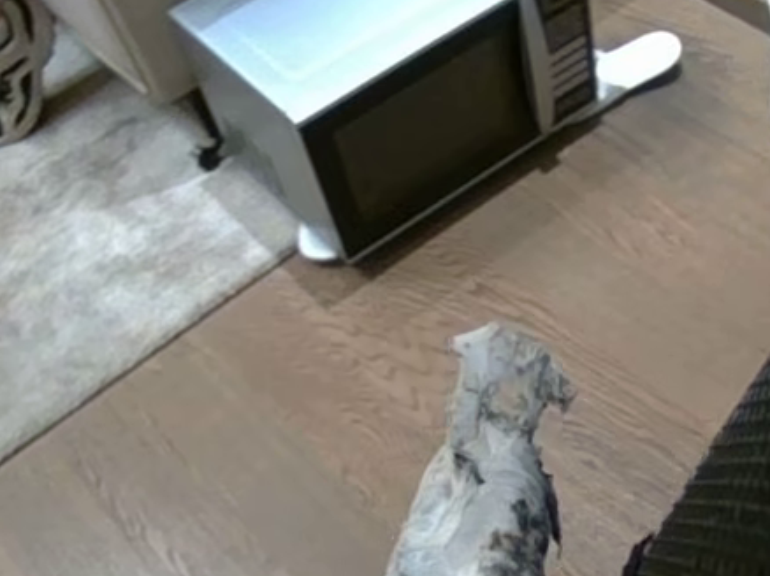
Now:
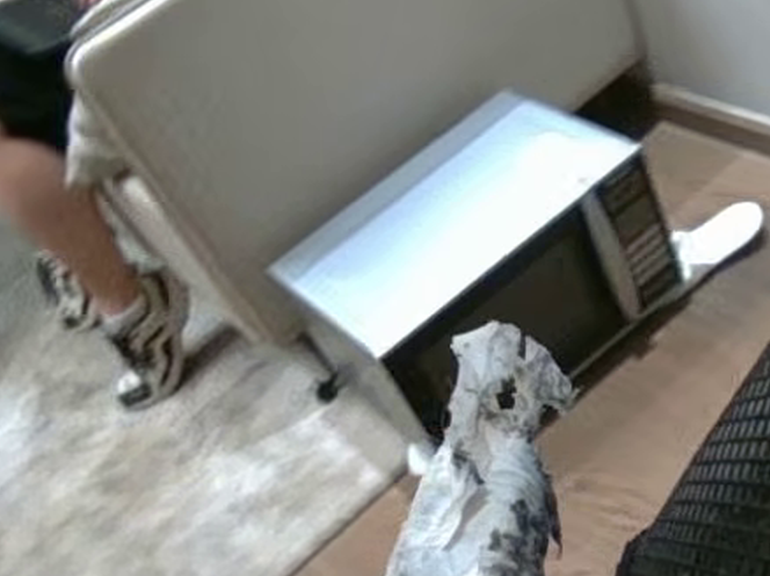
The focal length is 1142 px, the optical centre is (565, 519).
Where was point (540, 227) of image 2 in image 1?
[473, 16]
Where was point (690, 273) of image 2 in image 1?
[604, 93]
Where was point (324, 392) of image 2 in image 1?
[206, 159]
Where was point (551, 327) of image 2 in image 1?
[467, 124]
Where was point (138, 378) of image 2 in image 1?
out of view
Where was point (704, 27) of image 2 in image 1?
out of view
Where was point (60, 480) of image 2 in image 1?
out of view
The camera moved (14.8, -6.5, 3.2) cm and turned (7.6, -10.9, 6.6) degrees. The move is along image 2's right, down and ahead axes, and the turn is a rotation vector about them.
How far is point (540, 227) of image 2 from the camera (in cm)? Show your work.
In image 1: (473, 16)
Lens distortion: small
Corrected for the turn = (473, 16) rotated by (-7.6, 10.9, -6.6) degrees = (644, 189)
Shift in x = 644 - 540 = 104 px
Pixels from centre = 644 - 565 = 79 px
Depth = (focal length * move right - pixels from centre * move ahead) / shift = (1142 * 14.8 - 79 * 3.2) / 104 = (16901.6 - 252.8) / 104 = 16648.8 / 104 = 160.1 cm
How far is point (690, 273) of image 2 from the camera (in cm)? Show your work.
In image 1: (604, 93)
Lens distortion: small
Corrected for the turn = (604, 93) rotated by (-7.6, 10.9, -6.6) degrees = (779, 238)
Shift in x = 779 - 690 = 89 px
Pixels from centre = 779 - 565 = 214 px
Depth = (focal length * move right - pixels from centre * move ahead) / shift = (1142 * 14.8 - 214 * 3.2) / 89 = (16901.6 - 684.8) / 89 = 16216.8 / 89 = 182.2 cm
